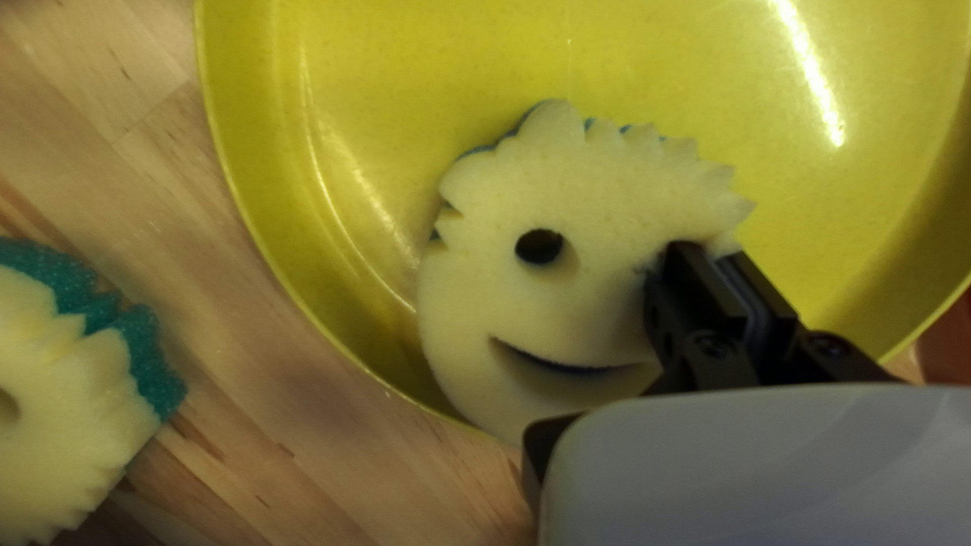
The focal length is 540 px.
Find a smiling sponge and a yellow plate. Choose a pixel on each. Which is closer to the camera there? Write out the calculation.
Smiling sponge: pixel (571, 199), depth ≈ 14.3 cm
Yellow plate: pixel (359, 88), depth ≈ 16.8 cm
Depths: 14.3 < 16.8
Answer: smiling sponge
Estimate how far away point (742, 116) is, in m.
0.175
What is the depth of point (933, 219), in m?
0.180
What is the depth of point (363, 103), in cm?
17.0
